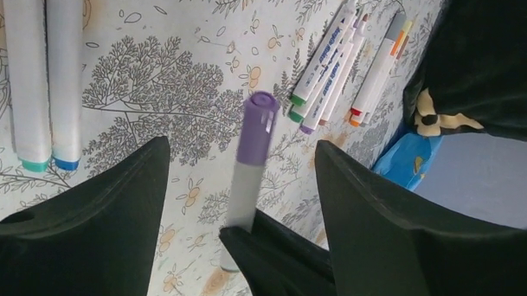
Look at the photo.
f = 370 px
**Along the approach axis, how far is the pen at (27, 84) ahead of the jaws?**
1.1 centimeters.

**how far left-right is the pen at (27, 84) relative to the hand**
8.1 centimeters left.

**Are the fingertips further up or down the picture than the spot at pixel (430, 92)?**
Down.

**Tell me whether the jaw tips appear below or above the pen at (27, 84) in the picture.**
Below.

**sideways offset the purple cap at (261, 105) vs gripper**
0.7 centimeters right.

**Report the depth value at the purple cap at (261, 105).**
13.7 centimeters.

